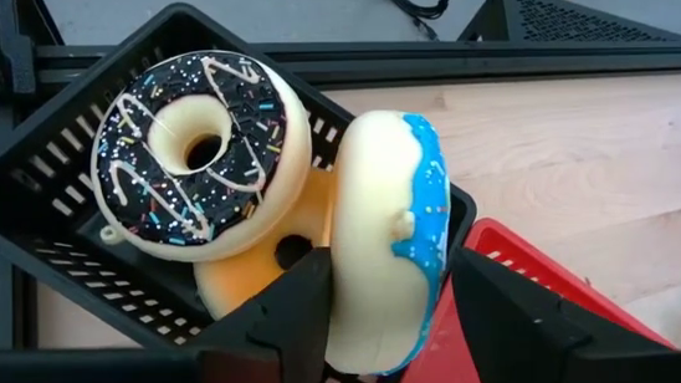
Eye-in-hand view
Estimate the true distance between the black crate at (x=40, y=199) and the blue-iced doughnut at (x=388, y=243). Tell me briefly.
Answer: Looks like 5.5 inches.
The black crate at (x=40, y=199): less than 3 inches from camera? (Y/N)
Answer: N
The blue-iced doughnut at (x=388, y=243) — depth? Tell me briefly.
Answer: Estimated at 3.6 inches.
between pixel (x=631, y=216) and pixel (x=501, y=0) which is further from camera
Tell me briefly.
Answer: Pixel (x=501, y=0), I'd say.
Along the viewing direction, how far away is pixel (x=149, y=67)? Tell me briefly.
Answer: About 6.8 inches from the camera.
